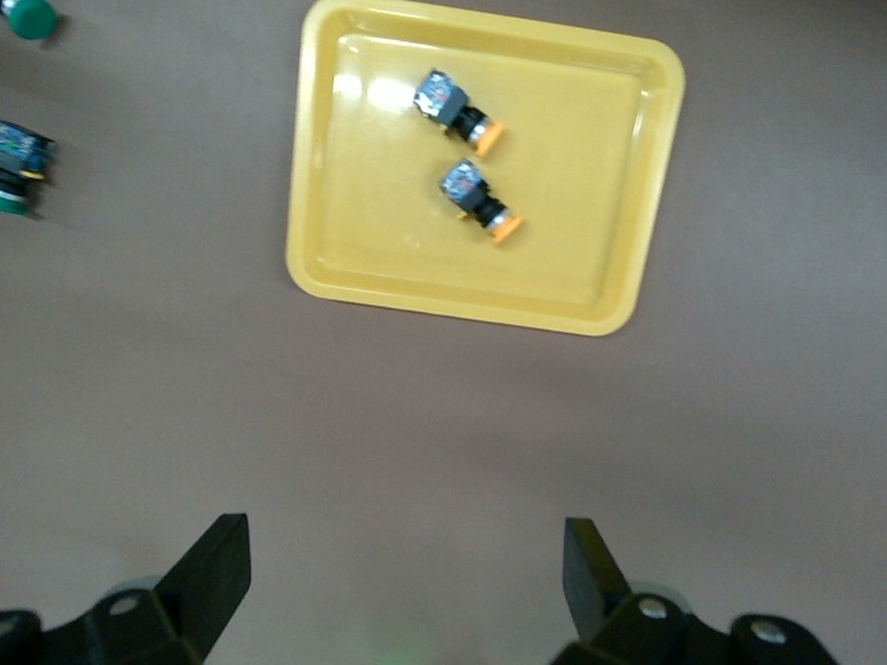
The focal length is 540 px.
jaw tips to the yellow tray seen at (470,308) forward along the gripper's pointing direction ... 0.360 metres
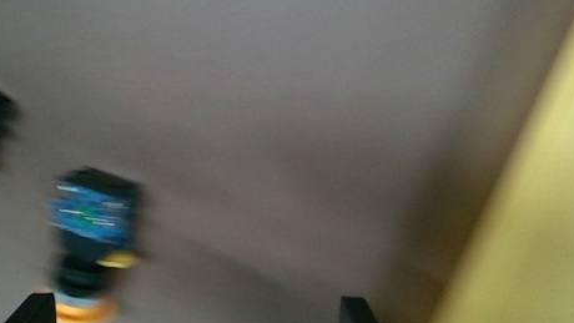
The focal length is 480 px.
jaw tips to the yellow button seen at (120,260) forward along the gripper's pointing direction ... 0.077 metres
